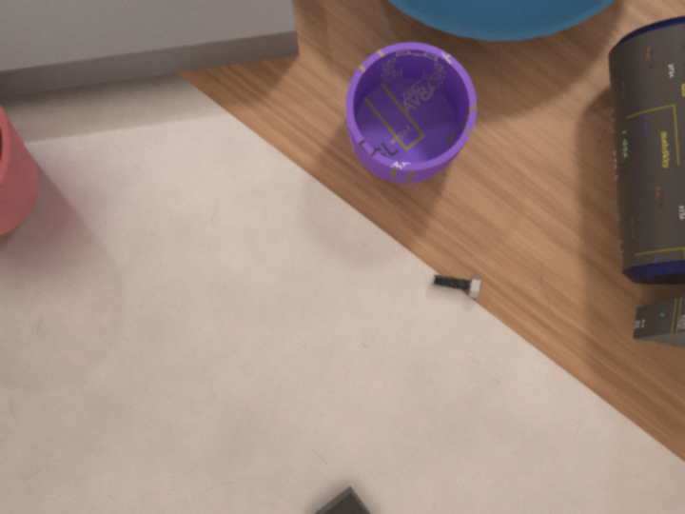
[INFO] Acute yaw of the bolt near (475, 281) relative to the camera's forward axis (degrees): 83
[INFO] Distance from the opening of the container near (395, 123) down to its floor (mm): 38
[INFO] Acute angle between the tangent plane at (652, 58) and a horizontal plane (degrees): 48
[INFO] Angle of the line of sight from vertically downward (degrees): 7
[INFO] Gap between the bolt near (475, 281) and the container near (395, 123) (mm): 45
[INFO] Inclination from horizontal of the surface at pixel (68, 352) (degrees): 0
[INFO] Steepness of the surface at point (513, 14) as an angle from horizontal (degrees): 41
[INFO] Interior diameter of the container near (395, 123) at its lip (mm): 52
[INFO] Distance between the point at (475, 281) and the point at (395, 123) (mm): 85
